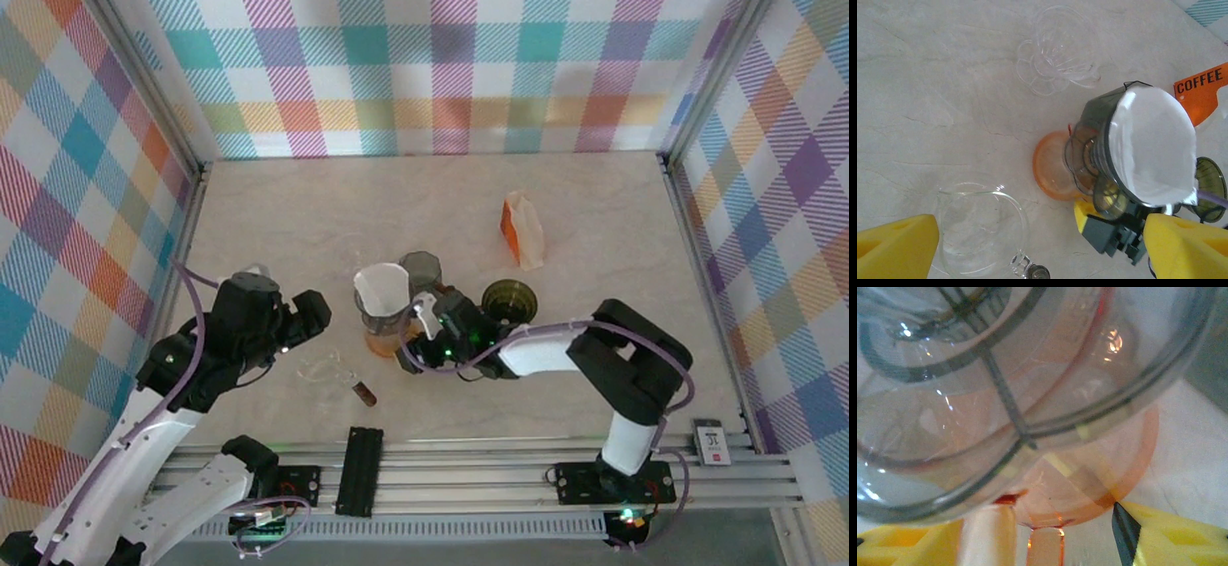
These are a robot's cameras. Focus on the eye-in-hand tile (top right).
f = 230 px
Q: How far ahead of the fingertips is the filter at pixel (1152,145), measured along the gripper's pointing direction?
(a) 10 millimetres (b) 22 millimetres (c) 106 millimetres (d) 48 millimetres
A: (c) 106 millimetres
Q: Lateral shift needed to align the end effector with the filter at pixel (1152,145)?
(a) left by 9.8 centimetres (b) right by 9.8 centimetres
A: (b) right by 9.8 centimetres
